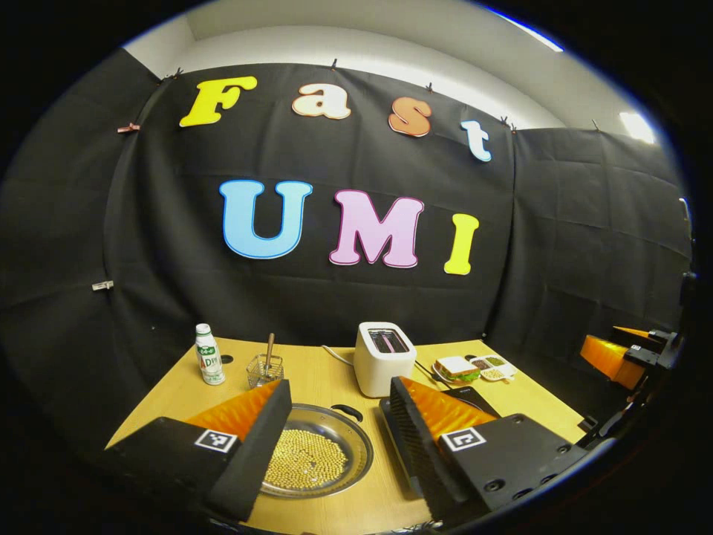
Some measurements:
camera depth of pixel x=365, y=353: 0.57 m
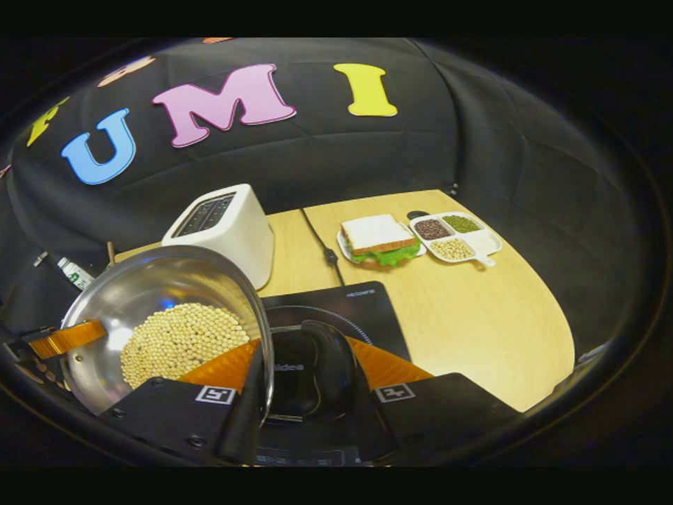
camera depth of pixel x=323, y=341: 0.12 m
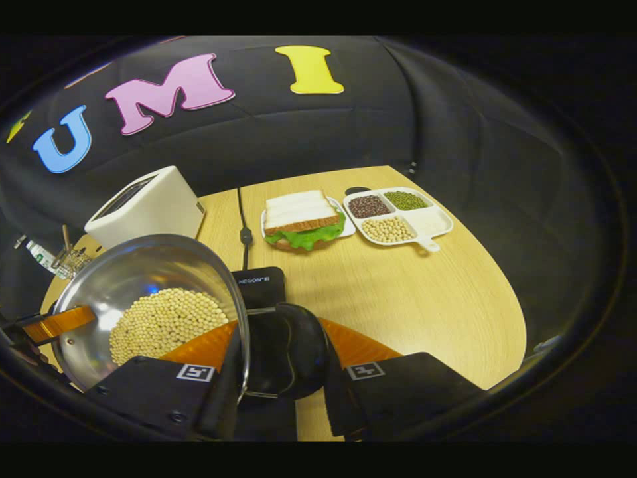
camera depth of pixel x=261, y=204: 0.36 m
